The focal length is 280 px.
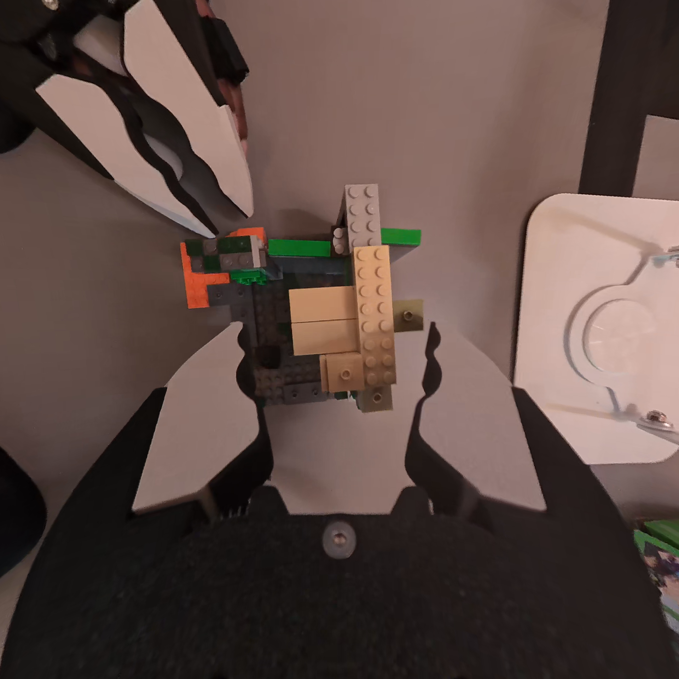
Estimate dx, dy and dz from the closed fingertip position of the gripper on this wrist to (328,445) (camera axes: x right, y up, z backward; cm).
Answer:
(-0.9, -9.6, -9.1)

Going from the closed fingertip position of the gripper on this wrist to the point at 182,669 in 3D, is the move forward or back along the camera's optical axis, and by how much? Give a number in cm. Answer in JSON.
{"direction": "back", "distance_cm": 10.7}

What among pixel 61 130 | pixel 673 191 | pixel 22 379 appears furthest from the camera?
pixel 673 191

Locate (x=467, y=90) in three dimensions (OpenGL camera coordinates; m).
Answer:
(0.098, 0.190, -0.218)

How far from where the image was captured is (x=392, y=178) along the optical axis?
0.220 meters

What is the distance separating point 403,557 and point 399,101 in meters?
0.275

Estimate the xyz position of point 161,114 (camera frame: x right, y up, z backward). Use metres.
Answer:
(-0.127, 0.160, -0.202)

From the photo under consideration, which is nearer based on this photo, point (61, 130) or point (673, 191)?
point (61, 130)

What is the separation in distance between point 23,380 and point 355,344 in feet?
0.828

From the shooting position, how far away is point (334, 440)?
0.235m

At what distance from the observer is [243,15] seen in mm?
200

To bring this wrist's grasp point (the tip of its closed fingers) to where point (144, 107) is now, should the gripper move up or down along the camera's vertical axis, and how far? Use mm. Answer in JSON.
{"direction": "up", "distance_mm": 155}

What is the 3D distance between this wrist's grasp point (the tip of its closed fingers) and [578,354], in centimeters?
22.0

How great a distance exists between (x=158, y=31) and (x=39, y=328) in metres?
0.206

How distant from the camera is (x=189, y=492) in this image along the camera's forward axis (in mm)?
60

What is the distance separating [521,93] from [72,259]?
1.182ft

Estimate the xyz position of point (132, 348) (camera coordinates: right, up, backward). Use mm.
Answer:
(-156, -7, -215)

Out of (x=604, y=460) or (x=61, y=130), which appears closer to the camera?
(x=61, y=130)

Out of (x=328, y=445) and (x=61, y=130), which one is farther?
(x=328, y=445)

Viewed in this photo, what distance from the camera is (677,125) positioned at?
0.766 feet

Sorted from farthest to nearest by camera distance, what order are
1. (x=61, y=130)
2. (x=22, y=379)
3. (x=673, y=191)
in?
(x=673, y=191) → (x=22, y=379) → (x=61, y=130)

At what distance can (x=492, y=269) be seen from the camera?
0.233 meters

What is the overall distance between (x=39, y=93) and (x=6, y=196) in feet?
0.383

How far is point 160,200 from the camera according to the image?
0.164 meters

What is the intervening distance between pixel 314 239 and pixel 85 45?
0.477ft

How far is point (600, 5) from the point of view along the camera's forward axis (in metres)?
0.219

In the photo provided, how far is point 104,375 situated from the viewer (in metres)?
0.215
